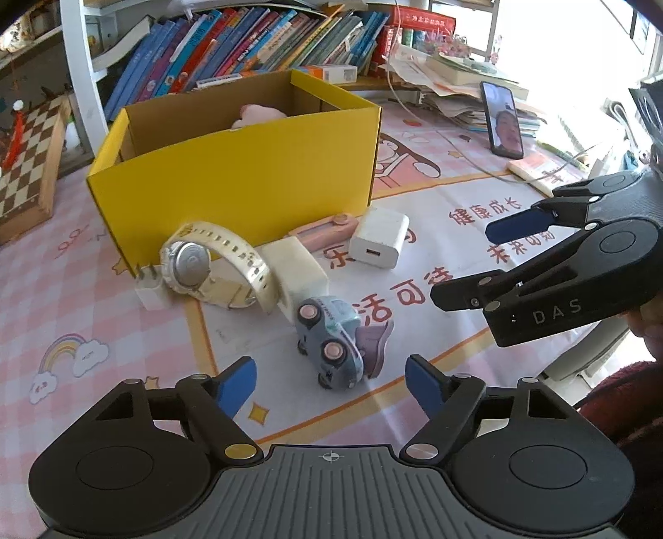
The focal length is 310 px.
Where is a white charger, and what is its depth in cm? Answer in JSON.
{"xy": [379, 239], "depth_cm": 25.2}
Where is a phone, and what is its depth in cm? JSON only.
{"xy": [503, 120], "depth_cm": 45.3}
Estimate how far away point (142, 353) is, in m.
0.20
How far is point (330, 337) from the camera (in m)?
0.17
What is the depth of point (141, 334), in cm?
21.1
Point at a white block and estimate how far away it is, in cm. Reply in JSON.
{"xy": [298, 265], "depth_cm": 21.2}
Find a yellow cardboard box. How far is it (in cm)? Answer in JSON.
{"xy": [248, 178], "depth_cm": 22.1}
